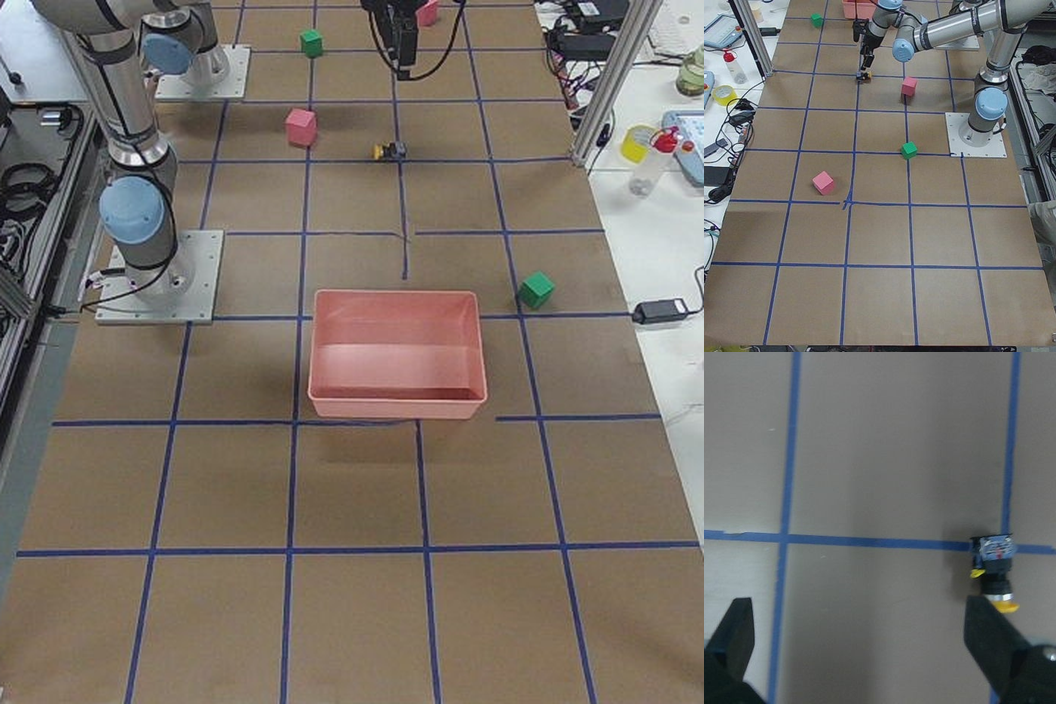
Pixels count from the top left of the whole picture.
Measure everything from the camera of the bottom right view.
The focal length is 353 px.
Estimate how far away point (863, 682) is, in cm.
37.7
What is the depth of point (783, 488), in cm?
37.7
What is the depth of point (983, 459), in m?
0.38
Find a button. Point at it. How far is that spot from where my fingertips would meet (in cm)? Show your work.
Where the fingertips would meet: pixel (858, 607), depth ≈ 15.9 cm
Button: pixel (993, 568), depth ≈ 35.8 cm
Ahead = object depth − fingertip depth = 35.8 − 15.9 = 19.9 cm
Right of the fingertips ≈ 15.1 cm
Down from the fingertips ≈ 0.9 cm
Distance = √(ahead² + right² + down²) = √(19.9² + 15.1² + 0.9²) = 25.0 cm
